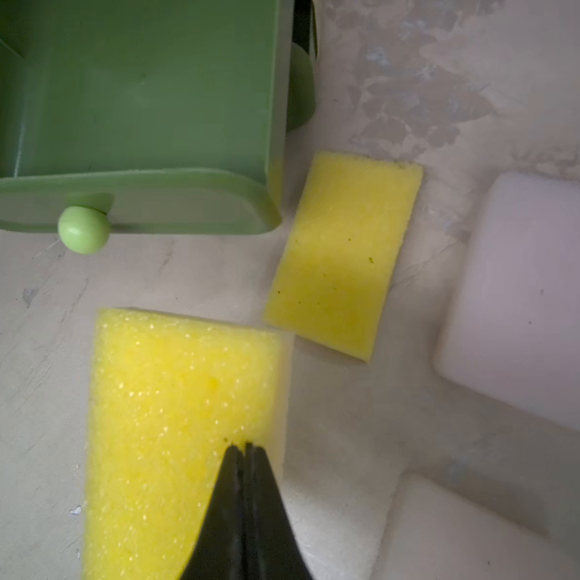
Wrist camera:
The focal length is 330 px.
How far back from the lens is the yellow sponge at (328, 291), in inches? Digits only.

7.8

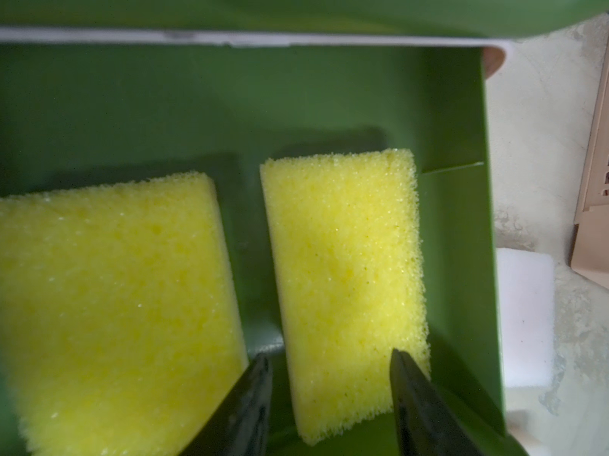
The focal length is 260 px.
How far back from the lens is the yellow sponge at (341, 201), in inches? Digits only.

4.4

